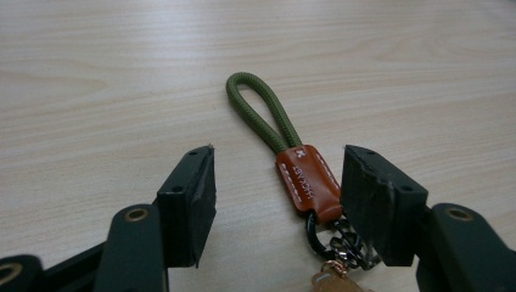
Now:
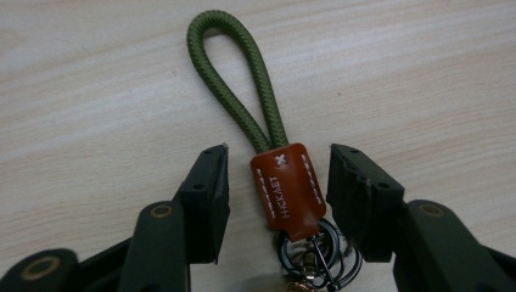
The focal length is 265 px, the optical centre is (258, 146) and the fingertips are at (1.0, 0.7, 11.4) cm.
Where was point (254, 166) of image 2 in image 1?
[279, 162]
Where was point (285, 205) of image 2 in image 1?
[309, 186]
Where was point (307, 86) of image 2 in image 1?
[319, 118]
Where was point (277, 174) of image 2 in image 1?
[298, 164]
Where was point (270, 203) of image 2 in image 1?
[296, 190]
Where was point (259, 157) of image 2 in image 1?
[283, 154]
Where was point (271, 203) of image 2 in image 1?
[297, 189]
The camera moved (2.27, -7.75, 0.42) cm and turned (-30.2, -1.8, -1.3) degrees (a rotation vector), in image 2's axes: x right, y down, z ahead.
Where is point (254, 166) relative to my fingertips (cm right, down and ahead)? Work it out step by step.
In image 1: (279, 162)
Lens distortion: small
Without the rotation = (279, 162) rotated by (30.2, 1.8, 1.3) degrees = (292, 13)
Shift in y = 13 - 166 = -153 px
Pixels from centre = 13 - 146 = -133 px
Depth = (focal length * move down - pixels from centre * move ahead) / shift = (265 * (-7.75) - (-133) * 0.42) / (-153) = (-2053.75 - (-55.86)) / (-153) = -1997.89 / (-153) = 13.1 cm
Right of the camera = (x - centre x) * depth / focal length = (254 - 258) * 13.1 / 265 = -0.2 cm
Down from the camera = (y - centre y) * depth / focal length = (166 - 146) * 13.1 / 265 = 1.0 cm
Offset = (right, down, depth) - fingertips = (-0.2, 1.0, 13.1) - (1.0, 0.7, 11.4) = (-1.2, 0.3, 1.7) cm
Between the fingers? no
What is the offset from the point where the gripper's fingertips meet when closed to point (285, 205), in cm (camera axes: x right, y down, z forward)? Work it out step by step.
In image 1: (309, 186)
Lens distortion: small
Without the rotation = (309, 186) rotated by (30.2, 1.8, 1.3) degrees = (322, 42)
Shift in y = 42 - 205 = -163 px
Pixels from centre = 42 - 146 = -104 px
Depth = (focal length * move down - pixels from centre * move ahead) / shift = (265 * (-7.75) - (-104) * 0.42) / (-163) = (-2053.75 - (-43.68)) / (-163) = -2010.07 / (-163) = 12.3 cm
Right of the camera = (x - centre x) * depth / focal length = (285 - 258) * 12.3 / 265 = 1.3 cm
Down from the camera = (y - centre y) * depth / focal length = (205 - 146) * 12.3 / 265 = 2.7 cm
Offset = (right, down, depth) - fingertips = (1.3, 2.7, 12.3) - (1.0, 0.7, 11.4) = (0.3, 2.0, 0.9) cm
Between the fingers? no
